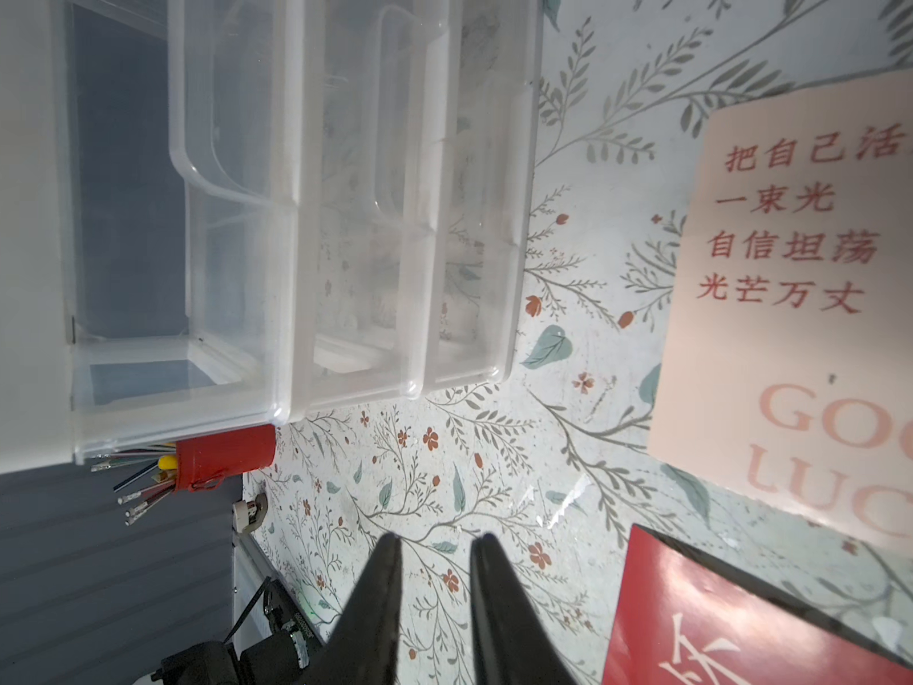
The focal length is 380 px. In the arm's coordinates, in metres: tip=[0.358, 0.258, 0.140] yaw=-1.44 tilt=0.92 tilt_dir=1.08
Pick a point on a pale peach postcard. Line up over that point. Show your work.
Pale peach postcard: at (832, 403)
Where the gripper would land: (641, 456)
Error right in the image ≈ 0.066 m
Error up in the image ≈ 0.031 m
Image right, in the arm's axes = (cos(yaw), sin(yaw)) = (cos(-1.44), sin(-1.44)) = (0.130, -0.991)
Image up, in the arm's axes = (-sin(yaw), cos(yaw)) = (0.991, 0.130)
Move = error right · image right + error up · image up = 0.066 · (0.130, -0.991) + 0.031 · (0.991, 0.130) = (0.039, -0.061) m
New position = tip + move = (0.358, 0.258) + (0.039, -0.061) = (0.397, 0.197) m
Distance to move = √(0.039² + (-0.061)²) = 0.072 m
Lined up to begin with (within 0.02 m)? 0.072 ≥ 0.02, so no
